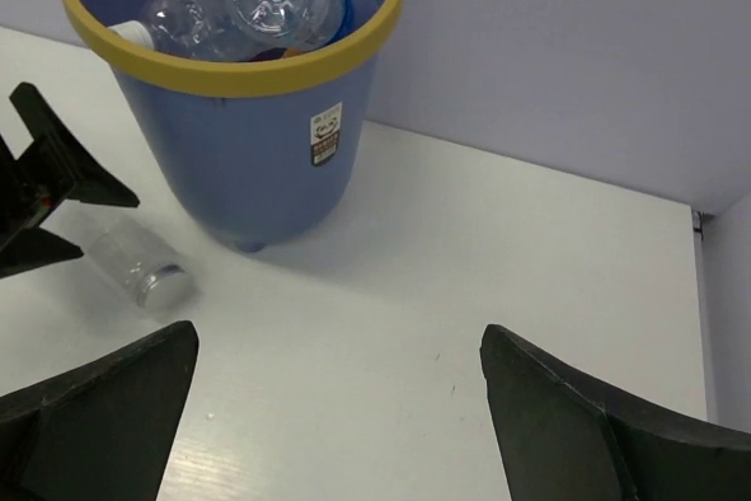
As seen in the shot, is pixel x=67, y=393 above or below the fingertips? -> Below
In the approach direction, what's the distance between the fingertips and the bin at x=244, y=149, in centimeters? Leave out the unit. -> 23.0
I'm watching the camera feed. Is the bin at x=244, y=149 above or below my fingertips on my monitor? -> Above
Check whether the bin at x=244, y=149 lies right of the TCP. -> No
